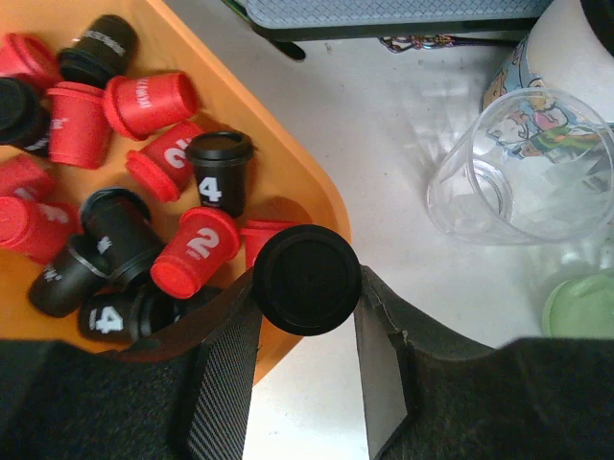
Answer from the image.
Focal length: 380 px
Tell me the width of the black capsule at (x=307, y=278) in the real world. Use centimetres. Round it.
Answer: 4 cm
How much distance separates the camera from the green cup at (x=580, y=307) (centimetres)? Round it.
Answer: I'd say 21 cm.
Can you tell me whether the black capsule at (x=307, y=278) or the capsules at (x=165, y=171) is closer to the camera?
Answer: The black capsule, by the look of it.
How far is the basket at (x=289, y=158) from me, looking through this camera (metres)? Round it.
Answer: The depth is 0.18 m.
